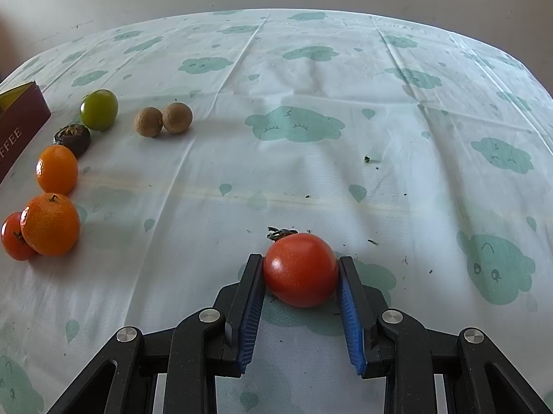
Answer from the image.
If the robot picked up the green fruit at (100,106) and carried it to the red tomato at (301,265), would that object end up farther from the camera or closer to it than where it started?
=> closer
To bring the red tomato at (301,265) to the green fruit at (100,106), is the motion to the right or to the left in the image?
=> left
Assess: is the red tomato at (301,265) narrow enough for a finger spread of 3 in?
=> yes
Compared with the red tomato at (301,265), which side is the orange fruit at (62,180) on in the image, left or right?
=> left
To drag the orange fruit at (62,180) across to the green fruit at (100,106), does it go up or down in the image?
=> up
